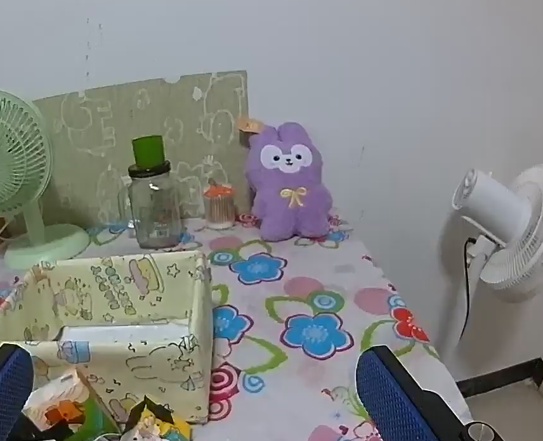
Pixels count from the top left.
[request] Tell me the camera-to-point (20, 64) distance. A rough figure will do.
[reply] 62 cm
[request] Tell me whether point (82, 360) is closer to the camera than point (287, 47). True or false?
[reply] true
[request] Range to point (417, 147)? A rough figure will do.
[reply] 80 cm
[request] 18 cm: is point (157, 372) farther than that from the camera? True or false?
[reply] true
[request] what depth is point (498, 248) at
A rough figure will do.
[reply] 71 cm
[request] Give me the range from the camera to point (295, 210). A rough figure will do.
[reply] 65 cm
